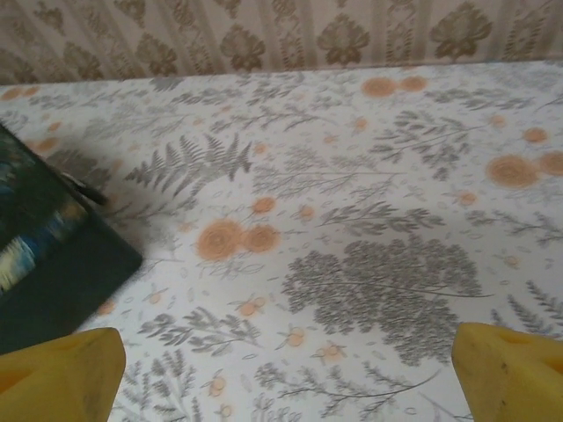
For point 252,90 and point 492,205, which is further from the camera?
point 252,90

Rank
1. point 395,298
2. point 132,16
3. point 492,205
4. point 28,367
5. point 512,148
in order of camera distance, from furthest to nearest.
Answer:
point 132,16, point 512,148, point 492,205, point 395,298, point 28,367

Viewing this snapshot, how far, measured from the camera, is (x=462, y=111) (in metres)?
0.371

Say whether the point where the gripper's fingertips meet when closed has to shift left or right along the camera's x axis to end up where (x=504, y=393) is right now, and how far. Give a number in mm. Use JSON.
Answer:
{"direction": "right", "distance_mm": 47}

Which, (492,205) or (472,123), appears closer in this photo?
(492,205)

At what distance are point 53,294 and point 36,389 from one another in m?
0.242

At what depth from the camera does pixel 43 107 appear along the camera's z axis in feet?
1.775

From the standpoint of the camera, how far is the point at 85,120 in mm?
499

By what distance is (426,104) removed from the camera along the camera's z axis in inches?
15.27

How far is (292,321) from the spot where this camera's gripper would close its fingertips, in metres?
0.190

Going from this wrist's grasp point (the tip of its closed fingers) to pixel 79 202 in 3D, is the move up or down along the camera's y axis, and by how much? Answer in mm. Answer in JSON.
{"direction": "up", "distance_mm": 42}

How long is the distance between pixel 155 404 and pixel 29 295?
0.123 m

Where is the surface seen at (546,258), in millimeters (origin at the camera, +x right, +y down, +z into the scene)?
(206, 38, 267)

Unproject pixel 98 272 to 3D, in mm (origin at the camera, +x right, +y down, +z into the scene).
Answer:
(-157, 53, 287)

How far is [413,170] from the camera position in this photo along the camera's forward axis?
33.8 centimetres

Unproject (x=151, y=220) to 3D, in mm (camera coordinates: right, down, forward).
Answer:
(-141, 10, 364)

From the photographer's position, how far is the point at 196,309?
0.297 meters

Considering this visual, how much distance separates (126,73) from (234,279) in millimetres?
436

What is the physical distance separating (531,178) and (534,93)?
12.1cm

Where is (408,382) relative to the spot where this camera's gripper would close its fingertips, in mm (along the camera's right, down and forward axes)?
(85, 84, 143)

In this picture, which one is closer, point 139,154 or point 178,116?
point 139,154

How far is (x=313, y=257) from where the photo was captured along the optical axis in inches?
12.00

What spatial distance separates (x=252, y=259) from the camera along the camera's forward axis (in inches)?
12.39

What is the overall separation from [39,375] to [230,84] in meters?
0.463

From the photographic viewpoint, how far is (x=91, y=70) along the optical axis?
22.38 inches

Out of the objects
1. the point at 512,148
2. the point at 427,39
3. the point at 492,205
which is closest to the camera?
the point at 492,205

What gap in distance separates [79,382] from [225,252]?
0.249 m
